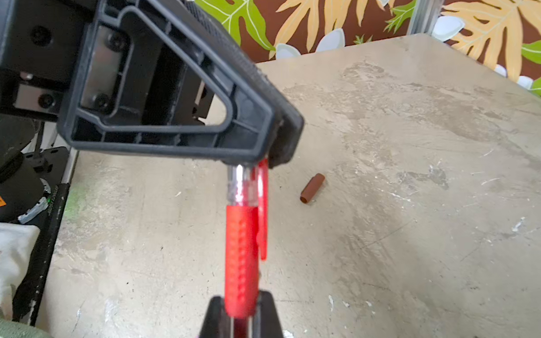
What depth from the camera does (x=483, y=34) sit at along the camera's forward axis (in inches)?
23.84

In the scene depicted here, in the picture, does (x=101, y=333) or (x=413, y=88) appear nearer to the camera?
(x=101, y=333)

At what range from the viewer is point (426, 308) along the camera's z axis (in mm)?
288

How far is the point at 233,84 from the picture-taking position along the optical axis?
0.271ft

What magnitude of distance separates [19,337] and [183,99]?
220 mm

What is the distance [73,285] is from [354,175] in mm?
335

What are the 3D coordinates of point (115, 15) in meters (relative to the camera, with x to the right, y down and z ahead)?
(-0.053, -0.049, 0.093)

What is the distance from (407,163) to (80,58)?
0.39m

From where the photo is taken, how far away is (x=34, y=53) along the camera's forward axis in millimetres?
90

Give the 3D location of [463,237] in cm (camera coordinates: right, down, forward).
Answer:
(19.0, 6.2, 33.7)

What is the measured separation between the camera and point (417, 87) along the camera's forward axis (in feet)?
1.73

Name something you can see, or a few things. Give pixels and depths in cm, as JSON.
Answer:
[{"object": "red gel pen", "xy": [239, 248], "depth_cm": 8.3}, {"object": "red cap", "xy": [262, 211], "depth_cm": 8.7}, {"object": "table", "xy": [407, 202], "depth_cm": 36.6}]

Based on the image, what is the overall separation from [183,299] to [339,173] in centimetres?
22.9

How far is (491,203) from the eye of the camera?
14.47 inches

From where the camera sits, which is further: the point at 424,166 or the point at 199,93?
the point at 424,166

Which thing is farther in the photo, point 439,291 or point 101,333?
point 439,291

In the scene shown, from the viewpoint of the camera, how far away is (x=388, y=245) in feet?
1.07

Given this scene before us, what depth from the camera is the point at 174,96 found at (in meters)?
0.12
